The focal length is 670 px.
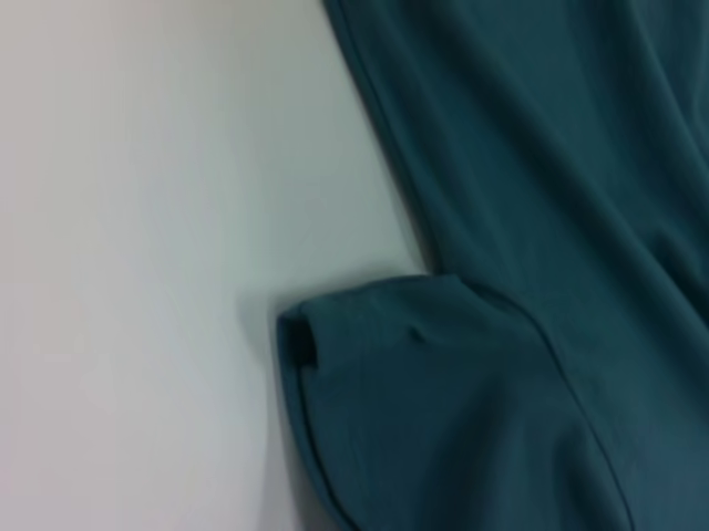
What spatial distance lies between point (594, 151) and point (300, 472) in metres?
0.181

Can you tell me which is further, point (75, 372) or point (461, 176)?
point (461, 176)

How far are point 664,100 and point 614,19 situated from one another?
1.60 inches

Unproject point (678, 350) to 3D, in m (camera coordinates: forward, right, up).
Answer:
(0.269, 0.131, -0.032)

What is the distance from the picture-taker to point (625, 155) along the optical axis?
0.946ft

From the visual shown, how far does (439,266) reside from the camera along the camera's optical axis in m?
0.225

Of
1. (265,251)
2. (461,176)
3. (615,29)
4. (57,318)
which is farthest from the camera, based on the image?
(615,29)

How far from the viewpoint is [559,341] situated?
0.776ft

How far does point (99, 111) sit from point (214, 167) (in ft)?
0.104

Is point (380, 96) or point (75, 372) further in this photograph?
point (380, 96)

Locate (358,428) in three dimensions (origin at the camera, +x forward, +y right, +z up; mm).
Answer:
(197, 3, -47)

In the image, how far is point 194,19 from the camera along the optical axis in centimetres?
18.9

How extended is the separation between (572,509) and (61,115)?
194 millimetres

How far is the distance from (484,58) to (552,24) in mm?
59

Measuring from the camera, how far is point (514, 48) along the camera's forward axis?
0.261 meters

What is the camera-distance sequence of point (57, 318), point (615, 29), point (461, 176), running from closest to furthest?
point (57, 318) < point (461, 176) < point (615, 29)

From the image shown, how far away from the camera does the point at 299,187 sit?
199 millimetres

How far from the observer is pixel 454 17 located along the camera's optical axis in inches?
9.15

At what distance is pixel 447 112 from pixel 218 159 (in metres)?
0.086

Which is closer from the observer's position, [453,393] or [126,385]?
[126,385]

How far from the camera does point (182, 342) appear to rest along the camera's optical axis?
172 mm

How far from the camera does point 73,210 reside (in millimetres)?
162

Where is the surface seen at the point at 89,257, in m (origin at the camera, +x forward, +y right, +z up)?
(0.163, -0.062, 0.003)
